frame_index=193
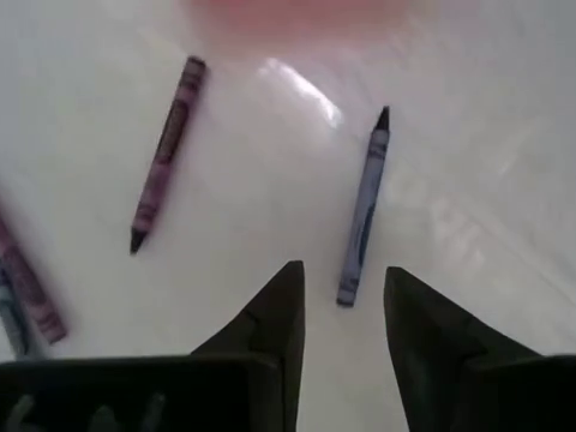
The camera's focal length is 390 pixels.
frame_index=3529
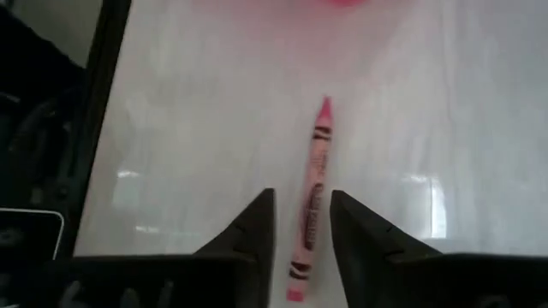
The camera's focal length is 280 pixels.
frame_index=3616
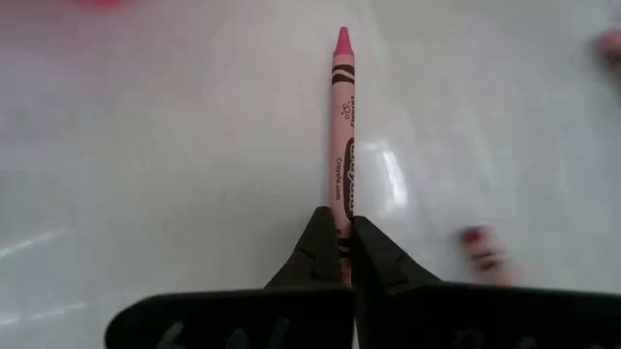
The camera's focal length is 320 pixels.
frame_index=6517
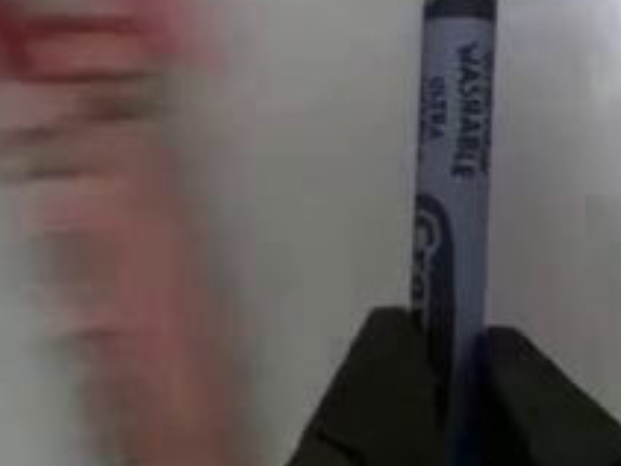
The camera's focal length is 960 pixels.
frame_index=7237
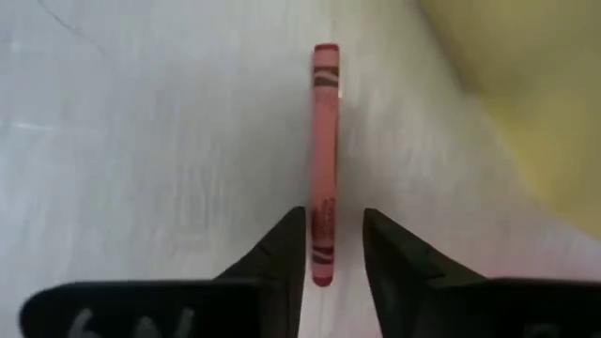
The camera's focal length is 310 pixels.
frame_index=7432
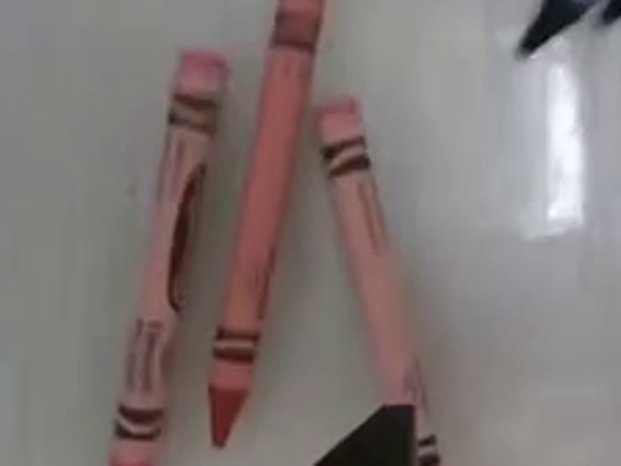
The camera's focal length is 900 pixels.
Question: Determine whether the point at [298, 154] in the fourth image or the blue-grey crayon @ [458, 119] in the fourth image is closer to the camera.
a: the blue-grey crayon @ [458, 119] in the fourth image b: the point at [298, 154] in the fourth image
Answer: a

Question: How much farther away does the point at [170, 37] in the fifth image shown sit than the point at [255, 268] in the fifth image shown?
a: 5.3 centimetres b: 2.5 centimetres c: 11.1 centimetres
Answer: a

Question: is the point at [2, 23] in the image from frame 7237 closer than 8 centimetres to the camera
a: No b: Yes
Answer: a

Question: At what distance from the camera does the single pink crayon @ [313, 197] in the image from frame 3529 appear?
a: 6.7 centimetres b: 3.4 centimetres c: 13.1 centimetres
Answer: c

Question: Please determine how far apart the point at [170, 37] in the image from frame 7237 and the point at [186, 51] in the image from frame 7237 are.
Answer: 0.8 centimetres

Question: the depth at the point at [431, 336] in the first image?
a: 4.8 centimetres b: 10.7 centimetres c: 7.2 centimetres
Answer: c

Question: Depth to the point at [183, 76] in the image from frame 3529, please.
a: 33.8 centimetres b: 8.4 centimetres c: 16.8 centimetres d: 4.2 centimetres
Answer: c

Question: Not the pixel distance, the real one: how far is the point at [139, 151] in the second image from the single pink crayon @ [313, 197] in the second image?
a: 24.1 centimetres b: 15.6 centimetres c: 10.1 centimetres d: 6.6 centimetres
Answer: c

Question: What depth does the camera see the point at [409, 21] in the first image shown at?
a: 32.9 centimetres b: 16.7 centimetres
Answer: b

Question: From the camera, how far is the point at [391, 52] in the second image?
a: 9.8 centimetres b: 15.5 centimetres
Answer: b

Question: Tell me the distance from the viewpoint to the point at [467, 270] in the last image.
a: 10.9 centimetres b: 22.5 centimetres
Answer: b

